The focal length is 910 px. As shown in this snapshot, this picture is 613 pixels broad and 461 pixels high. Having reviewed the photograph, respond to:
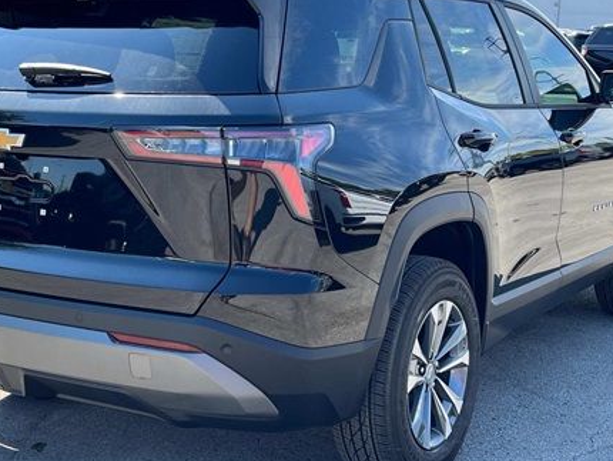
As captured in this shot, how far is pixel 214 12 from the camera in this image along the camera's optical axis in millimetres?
2834

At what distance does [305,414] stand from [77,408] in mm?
1519

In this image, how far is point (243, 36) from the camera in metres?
2.78

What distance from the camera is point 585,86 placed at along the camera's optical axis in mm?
4723

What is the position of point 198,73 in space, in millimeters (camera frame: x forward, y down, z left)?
(2745, -478, 328)

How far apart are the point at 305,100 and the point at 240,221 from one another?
1.41ft

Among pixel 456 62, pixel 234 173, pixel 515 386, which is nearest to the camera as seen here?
pixel 234 173

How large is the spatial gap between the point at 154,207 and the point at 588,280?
279cm

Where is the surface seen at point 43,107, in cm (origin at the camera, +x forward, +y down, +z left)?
(280, -38, 82)

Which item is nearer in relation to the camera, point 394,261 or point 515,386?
point 394,261

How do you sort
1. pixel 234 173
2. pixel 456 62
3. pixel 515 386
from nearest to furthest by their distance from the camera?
1. pixel 234 173
2. pixel 456 62
3. pixel 515 386

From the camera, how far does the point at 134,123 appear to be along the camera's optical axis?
8.73 ft

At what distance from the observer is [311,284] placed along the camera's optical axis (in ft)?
8.79

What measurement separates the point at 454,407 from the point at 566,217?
131 cm

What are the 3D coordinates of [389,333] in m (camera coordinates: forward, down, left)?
(3.01, 0.34, -0.27)

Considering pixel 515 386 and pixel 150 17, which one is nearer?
pixel 150 17

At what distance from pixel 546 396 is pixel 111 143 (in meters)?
2.50

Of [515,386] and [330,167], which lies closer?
[330,167]

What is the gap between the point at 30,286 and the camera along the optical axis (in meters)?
2.82

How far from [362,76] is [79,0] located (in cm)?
100

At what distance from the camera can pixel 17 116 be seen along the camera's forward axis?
9.27 feet

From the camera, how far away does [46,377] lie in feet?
9.36

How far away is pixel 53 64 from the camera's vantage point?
9.49ft
